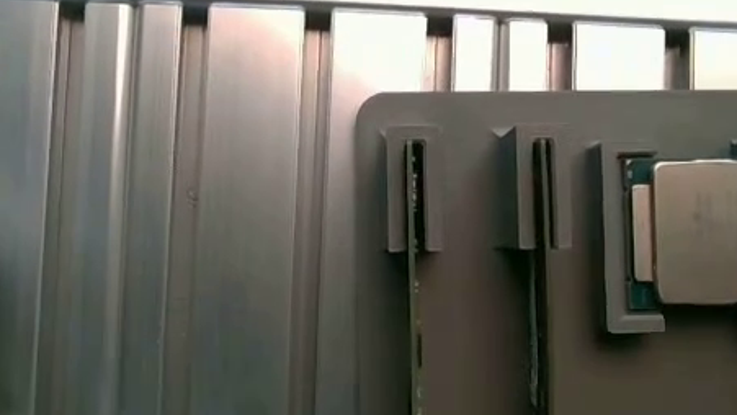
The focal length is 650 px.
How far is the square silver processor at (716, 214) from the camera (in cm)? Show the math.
Real size ≈ 4.2 cm
Edge pixels: (716, 160), (716, 304)
Apparent size = 304 - 160 = 144 px
Depth = focal length * real size / apparent size = 650 * 4.2 / 144 = 19.0 cm
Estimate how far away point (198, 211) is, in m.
0.205
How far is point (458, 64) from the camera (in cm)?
21.0
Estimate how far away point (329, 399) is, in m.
0.202
